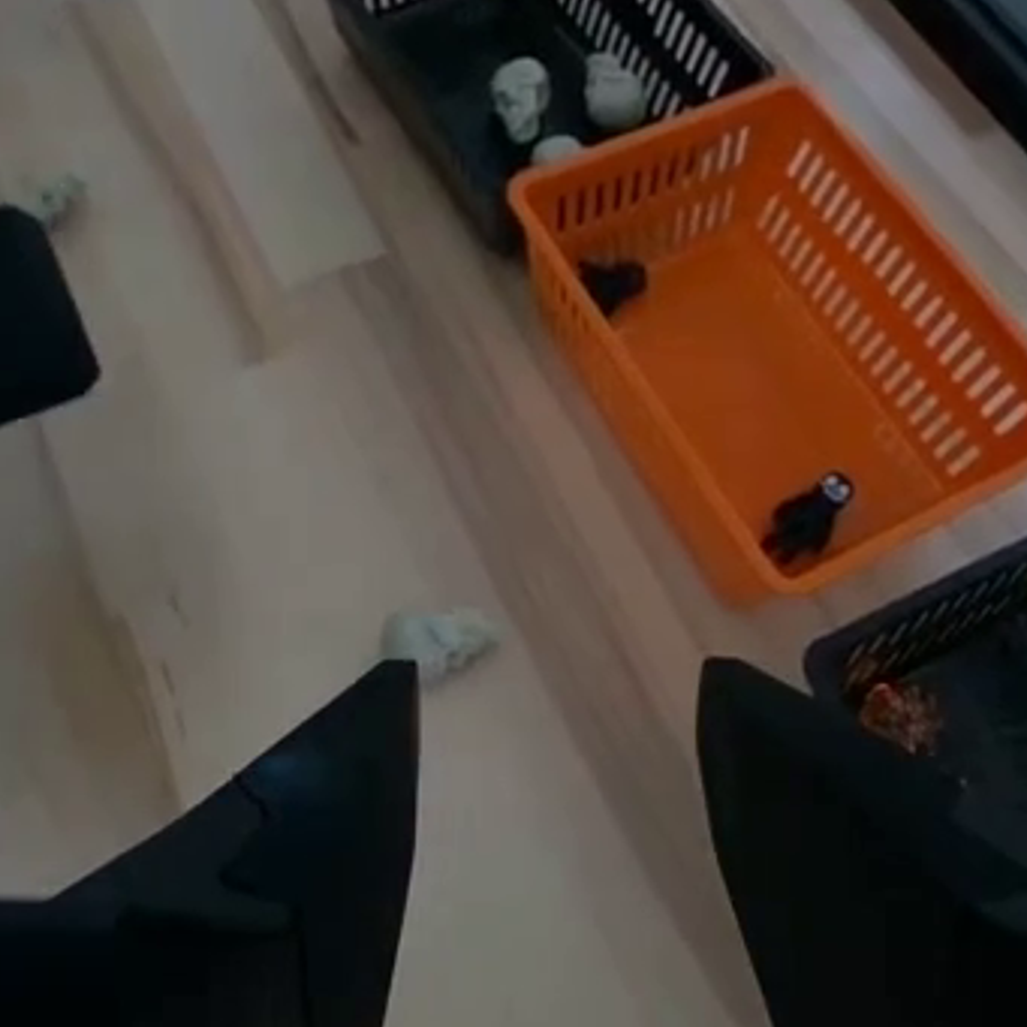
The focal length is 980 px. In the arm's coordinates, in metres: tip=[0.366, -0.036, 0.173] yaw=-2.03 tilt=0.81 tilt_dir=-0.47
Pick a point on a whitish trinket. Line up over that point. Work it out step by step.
Whitish trinket: pixel (453, 639)
Where the gripper would land: (484, 883)
Offset right in the picture ≈ -0.010 m
Offset up in the picture ≈ 0.069 m
Picture right, in the arm's axes = (cos(yaw), sin(yaw)) = (cos(-2.03), sin(-2.03)) = (-0.443, -0.896)
Picture up, in the arm's axes = (-sin(yaw), cos(yaw)) = (0.896, -0.443)
Move = offset right · picture right + offset up · picture up = -0.010 · (-0.443, -0.896) + 0.069 · (0.896, -0.443) = (0.066, -0.022) m
Target = tip + move = (0.366, -0.036) + (0.066, -0.022) = (0.432, -0.058) m
Distance to move = √(0.066² + (-0.022)²) = 0.070 m
Lined up before the move (within 0.02 m)? 0.070 ≥ 0.02, so no
